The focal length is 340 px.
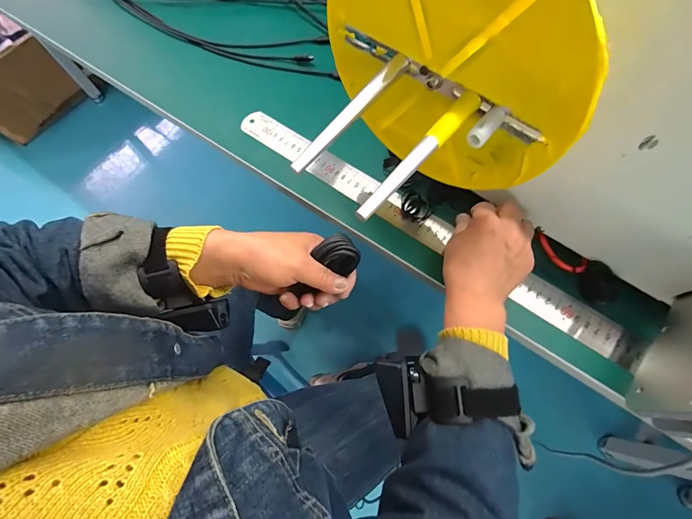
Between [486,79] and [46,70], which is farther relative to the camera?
[46,70]

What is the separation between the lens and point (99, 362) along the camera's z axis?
0.563ft

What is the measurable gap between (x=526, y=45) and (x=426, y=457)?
27.5 cm

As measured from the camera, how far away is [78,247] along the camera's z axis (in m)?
0.27

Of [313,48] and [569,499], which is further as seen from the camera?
[569,499]

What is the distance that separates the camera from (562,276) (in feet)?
1.15

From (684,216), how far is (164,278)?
0.41 meters

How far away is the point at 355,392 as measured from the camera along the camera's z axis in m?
0.53

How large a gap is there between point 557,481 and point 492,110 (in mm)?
1300

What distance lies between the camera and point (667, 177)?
0.23 m

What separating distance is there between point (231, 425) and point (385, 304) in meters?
0.88

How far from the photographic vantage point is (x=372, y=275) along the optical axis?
1090 mm

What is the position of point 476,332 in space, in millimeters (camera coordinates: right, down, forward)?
(109, 61, 280)

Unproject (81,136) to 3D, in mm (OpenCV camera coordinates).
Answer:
(-1319, -611, 1675)

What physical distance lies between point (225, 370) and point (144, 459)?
0.19 meters

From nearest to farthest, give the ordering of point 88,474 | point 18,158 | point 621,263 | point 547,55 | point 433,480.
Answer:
1. point 88,474
2. point 547,55
3. point 433,480
4. point 621,263
5. point 18,158

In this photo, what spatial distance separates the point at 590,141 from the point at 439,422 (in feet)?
0.78

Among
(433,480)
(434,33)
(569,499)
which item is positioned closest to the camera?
(434,33)

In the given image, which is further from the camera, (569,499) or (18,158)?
(18,158)

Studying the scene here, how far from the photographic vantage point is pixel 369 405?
0.51m

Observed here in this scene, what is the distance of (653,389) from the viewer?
0.26m

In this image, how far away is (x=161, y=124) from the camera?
176.4cm

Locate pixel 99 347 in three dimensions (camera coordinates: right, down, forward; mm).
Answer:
(-127, 46, 174)
